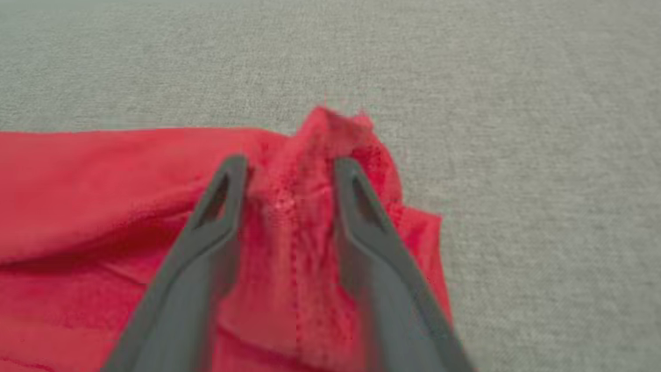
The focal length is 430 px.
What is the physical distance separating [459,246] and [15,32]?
0.341 m

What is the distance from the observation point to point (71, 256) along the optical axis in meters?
0.149

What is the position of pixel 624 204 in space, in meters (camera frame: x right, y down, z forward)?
(0.101, 0.006, 0.155)

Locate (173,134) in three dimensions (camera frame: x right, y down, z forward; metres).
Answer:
(-0.070, -0.023, 0.185)

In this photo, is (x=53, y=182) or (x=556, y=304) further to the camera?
(x=53, y=182)

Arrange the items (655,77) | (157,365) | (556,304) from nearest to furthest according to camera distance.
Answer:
(157,365) < (556,304) < (655,77)

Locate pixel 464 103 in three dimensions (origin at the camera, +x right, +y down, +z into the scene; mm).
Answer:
(59, -37, 192)

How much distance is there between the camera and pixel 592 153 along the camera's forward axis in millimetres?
170

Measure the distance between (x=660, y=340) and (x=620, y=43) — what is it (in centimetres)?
15.2

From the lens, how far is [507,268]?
143 mm

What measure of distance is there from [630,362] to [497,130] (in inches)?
3.59

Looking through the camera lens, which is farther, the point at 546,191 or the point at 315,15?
the point at 315,15

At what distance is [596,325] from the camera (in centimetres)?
13.2

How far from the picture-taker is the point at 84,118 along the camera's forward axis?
20.5cm

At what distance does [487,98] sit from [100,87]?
19.9 centimetres

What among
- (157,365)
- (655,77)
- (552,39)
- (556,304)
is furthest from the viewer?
(552,39)

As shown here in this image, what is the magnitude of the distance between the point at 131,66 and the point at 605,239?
23.9 centimetres

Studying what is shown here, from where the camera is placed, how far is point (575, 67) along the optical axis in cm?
20.4

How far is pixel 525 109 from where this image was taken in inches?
7.37

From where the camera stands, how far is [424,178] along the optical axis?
6.56 inches

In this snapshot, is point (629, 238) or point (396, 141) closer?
point (629, 238)

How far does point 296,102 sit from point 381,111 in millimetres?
40

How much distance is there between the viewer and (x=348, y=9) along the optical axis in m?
0.261
